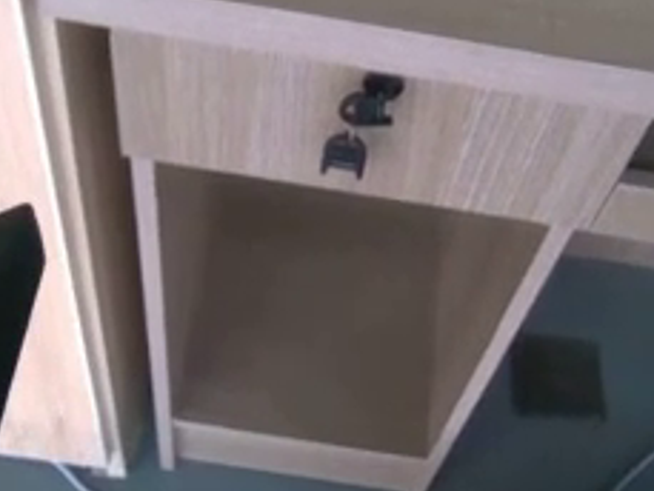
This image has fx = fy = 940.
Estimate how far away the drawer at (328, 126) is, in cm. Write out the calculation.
Physical size ≈ 28.5 cm
Edges: (119, 93), (618, 172)
Size in pixels = √((618 - 119)² + (172 - 93)²) = 505 px
Depth = focal length × physical size / size in pixels = 940 × 28.5 / 505 = 53.0 cm
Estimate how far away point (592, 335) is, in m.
1.179
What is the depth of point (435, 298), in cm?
105.4
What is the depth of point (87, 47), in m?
0.551
